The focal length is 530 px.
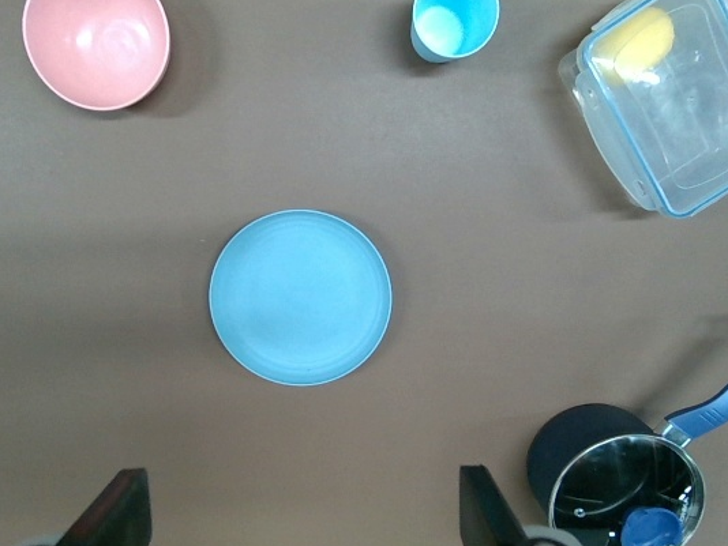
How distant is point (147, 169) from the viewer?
0.560 m

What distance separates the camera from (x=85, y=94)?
0.516 meters

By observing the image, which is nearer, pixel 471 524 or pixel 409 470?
pixel 471 524

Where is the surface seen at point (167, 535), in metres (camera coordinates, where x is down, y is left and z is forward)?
(0.331, 0.248, 0.643)

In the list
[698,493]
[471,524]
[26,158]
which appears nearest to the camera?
[471,524]

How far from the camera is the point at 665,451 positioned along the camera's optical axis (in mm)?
582

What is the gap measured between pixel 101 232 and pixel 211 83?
0.664 feet

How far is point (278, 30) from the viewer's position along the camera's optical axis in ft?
1.775

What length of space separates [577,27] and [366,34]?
220mm

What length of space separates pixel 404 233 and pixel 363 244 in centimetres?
4.7

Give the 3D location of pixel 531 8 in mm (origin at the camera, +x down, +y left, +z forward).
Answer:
(-272, -171, 552)

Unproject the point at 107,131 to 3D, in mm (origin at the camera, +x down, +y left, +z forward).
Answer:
(-151, 274, 550)

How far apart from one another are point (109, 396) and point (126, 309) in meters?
0.110

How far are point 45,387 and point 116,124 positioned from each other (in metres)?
0.317

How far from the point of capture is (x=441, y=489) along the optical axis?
652 mm

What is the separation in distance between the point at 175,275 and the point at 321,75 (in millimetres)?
270

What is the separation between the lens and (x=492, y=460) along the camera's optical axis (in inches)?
25.53

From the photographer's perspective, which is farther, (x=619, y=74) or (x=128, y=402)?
(x=128, y=402)

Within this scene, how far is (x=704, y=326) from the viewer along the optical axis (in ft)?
2.060

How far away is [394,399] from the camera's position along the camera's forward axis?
0.626 metres

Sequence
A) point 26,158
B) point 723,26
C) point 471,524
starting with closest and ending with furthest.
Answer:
point 471,524
point 723,26
point 26,158

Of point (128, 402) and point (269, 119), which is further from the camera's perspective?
point (128, 402)

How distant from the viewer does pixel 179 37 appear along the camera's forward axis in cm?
53.6
